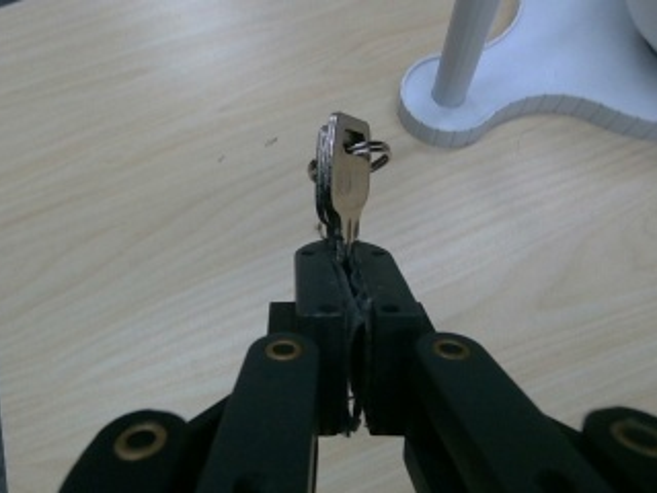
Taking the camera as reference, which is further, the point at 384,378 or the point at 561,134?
the point at 561,134

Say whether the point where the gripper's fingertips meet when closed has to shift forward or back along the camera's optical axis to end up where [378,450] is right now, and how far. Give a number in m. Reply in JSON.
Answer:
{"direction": "forward", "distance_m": 0.100}

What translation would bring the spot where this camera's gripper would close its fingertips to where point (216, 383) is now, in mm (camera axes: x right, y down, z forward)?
(-61, 64, 112)

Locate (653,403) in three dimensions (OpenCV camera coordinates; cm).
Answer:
(15.5, 7.5, 22.1)

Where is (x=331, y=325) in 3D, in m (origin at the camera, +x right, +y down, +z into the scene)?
(0.000, 0.014, 0.080)

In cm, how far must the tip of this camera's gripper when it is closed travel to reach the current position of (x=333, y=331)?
3.4

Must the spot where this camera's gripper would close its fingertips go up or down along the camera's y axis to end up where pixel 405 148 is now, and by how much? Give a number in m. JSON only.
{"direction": "up", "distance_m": 0.066}

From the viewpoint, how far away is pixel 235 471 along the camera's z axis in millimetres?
48

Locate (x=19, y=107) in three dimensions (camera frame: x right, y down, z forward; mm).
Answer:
(-214, -96, 294)

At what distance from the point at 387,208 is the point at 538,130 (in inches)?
4.21

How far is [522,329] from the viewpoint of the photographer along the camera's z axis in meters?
0.23

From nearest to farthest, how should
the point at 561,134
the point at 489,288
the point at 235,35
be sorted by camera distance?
the point at 489,288 → the point at 561,134 → the point at 235,35

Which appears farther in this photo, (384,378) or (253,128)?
(253,128)

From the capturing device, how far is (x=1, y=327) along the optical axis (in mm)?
238

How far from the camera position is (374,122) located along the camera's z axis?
0.28m

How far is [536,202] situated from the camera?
259 millimetres

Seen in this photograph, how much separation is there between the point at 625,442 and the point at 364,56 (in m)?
0.29

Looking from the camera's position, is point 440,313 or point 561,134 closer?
point 440,313

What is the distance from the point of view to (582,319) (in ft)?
0.77

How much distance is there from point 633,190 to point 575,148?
3.8cm

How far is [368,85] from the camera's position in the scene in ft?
0.96

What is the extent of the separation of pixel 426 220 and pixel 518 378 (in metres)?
0.09

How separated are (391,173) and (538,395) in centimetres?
14.1

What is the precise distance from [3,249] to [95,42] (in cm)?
16.3

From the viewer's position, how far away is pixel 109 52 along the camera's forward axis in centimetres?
30.8

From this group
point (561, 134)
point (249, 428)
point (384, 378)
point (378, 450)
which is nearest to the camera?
point (249, 428)

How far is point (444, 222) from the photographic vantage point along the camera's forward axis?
0.838 ft
